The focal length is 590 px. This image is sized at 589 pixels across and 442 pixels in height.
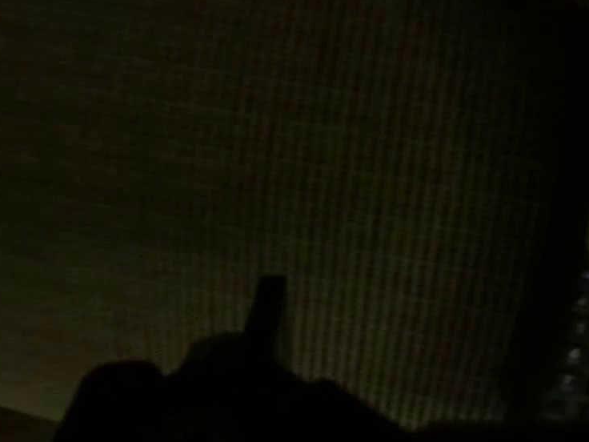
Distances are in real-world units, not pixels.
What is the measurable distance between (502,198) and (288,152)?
86mm

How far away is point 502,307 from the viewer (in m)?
0.225

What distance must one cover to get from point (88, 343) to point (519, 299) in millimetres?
186

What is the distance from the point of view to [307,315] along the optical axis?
0.243 metres

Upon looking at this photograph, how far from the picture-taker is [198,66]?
9.44 inches

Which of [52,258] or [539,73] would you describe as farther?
[52,258]

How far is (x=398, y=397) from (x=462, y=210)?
0.082 meters

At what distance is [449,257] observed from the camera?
0.748ft

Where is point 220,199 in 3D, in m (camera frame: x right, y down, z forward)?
(-0.030, -0.009, 0.242)

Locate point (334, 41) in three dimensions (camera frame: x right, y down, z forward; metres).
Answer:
(0.016, -0.071, 0.233)

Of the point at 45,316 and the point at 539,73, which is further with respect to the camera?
the point at 45,316

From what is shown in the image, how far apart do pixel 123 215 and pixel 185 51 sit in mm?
72

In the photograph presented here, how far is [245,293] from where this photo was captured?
0.807ft

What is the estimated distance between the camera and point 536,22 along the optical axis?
22.2 centimetres

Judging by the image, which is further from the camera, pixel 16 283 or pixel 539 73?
pixel 16 283

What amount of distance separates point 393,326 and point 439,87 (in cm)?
9.7

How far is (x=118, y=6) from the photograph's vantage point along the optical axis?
9.69 inches

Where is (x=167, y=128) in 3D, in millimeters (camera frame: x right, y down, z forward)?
(-51, -37, 242)

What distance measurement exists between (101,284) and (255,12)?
0.132 m

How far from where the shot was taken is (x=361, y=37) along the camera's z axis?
23.2 cm

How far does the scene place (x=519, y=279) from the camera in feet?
0.729
